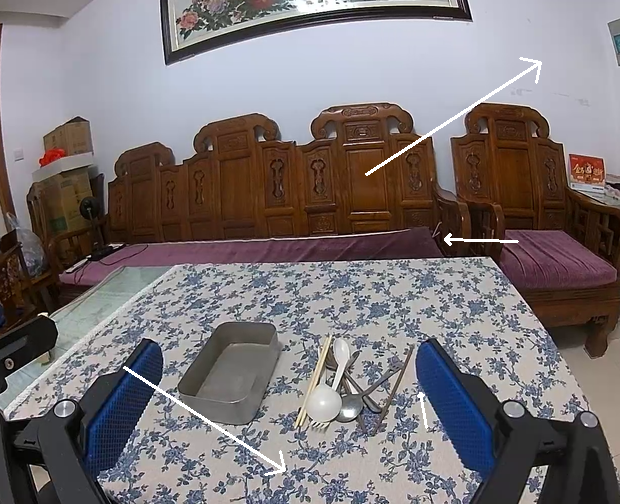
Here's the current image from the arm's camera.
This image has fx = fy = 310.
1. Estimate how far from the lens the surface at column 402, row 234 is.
Estimated at 1.42 m.
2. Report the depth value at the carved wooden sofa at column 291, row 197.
Roughly 1.61 m from the viewpoint.
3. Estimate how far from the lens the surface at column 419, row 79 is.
I'd say 1.35 m.
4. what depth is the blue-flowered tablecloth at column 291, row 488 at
Approximately 0.30 m.
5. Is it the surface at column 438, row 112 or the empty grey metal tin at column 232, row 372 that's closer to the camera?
Pretty sure it's the empty grey metal tin at column 232, row 372.
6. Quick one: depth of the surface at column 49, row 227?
1.57 m or so.
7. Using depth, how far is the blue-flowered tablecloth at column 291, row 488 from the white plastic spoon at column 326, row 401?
It's about 0.14 m.
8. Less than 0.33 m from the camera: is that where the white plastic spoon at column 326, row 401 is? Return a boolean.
False
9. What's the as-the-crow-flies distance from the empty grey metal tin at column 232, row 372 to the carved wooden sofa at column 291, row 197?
Best guess: 1.19 m.
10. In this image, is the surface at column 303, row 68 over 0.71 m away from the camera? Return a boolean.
True
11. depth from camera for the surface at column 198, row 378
0.48 m.
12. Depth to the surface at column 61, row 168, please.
Somewhere near 1.52 m.
